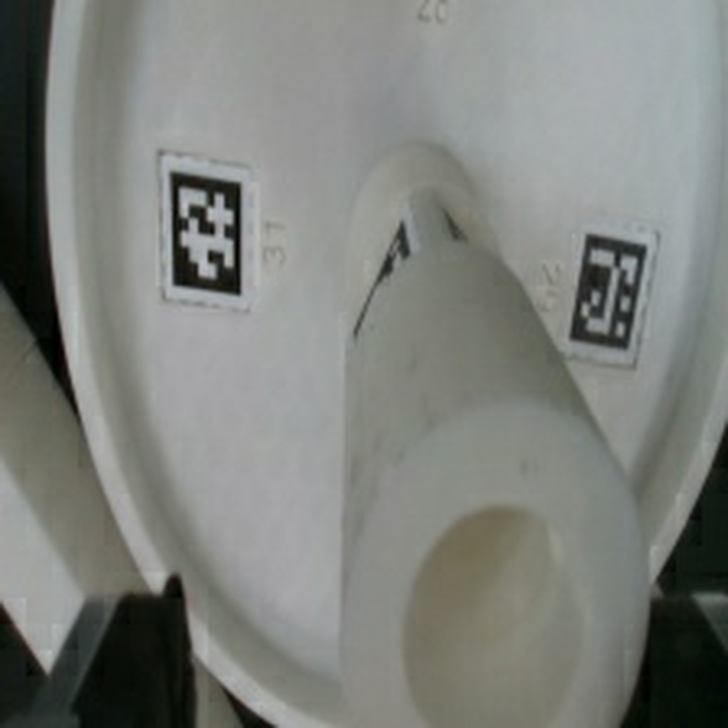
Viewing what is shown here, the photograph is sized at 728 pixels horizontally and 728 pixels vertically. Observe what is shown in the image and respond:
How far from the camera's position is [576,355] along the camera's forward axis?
16.9cm

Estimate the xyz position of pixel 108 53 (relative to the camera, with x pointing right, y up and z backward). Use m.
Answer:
(-0.069, 0.045, -0.137)

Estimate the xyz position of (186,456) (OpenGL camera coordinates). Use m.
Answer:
(-0.060, -0.018, -0.168)

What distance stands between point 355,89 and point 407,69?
15mm

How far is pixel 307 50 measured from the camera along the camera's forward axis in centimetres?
14.3

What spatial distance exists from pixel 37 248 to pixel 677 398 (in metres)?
0.206

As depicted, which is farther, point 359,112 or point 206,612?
point 206,612

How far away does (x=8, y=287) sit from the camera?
15.7 cm

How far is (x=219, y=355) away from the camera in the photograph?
0.529 feet

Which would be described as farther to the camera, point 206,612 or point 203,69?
point 206,612

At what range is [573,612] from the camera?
0.247ft

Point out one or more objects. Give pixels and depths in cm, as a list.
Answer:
- post (489, 489): 6.8 cm
- disc (294, 391): 16.5 cm

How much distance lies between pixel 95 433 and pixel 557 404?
13.5 cm

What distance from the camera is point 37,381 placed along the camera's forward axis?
162 mm

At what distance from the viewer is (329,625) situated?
7.34 inches

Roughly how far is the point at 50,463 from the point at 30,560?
1.7 cm

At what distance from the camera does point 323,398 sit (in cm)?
16.7
